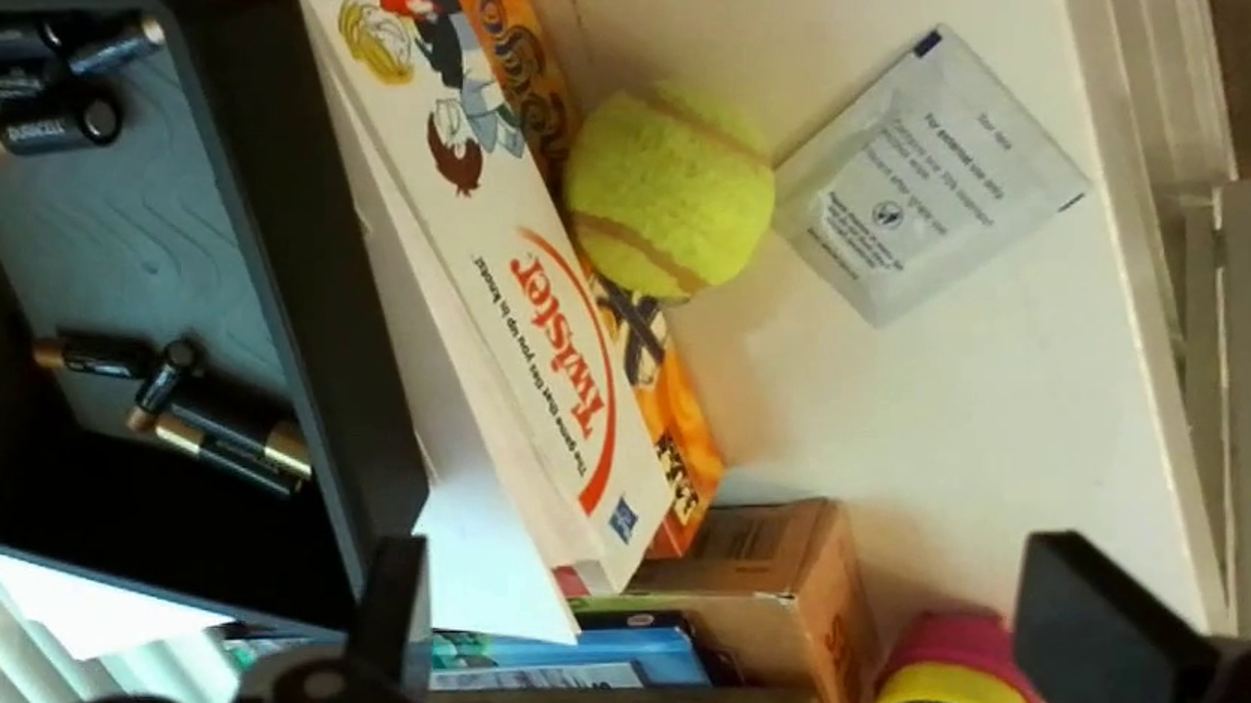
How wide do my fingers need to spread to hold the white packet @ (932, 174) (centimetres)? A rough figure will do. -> 8 centimetres
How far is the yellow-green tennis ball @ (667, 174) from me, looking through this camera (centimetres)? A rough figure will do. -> 30 centimetres
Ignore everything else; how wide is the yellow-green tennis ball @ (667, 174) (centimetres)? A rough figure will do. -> 6 centimetres
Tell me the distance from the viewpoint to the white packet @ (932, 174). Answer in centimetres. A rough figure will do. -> 32 centimetres
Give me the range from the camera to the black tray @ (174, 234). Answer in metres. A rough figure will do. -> 0.29 metres
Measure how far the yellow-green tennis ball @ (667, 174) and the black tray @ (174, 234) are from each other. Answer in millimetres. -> 133 millimetres
